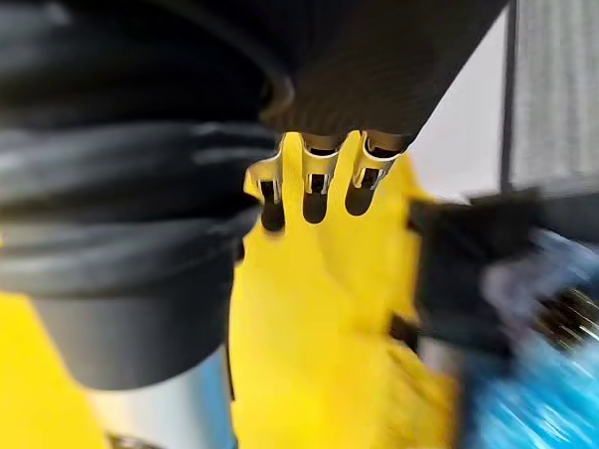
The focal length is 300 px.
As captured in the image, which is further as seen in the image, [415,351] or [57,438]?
[415,351]

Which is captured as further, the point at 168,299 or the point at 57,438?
the point at 57,438

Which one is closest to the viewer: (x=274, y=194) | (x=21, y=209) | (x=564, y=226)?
(x=21, y=209)

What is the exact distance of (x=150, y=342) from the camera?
0.05 m

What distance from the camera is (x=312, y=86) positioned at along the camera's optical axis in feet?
0.21

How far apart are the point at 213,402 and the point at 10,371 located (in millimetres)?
147

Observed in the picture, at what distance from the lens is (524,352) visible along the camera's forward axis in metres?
0.16

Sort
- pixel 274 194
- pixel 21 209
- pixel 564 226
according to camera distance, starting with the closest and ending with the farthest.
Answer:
pixel 21 209 < pixel 274 194 < pixel 564 226

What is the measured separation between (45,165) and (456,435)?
23.5 cm

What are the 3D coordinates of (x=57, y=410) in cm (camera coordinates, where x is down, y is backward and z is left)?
(9.5, -14.7, 12.3)

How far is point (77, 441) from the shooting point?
0.15m

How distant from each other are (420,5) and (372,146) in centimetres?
6.9

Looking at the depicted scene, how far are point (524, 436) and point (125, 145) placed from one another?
21.5 cm

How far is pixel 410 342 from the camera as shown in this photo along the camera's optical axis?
204 mm

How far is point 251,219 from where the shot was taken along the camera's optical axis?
62 millimetres

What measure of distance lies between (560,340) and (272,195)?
167mm

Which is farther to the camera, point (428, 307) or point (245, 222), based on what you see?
point (428, 307)

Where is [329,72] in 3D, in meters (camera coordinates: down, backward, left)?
(-0.030, -0.061, -0.006)

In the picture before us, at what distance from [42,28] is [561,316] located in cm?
22.1

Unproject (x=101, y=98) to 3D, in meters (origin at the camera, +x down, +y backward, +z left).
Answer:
(-0.016, -0.039, 0.025)

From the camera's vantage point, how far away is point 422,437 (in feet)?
0.65

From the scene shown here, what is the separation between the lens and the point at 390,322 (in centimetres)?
23.8

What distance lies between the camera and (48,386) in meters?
0.15
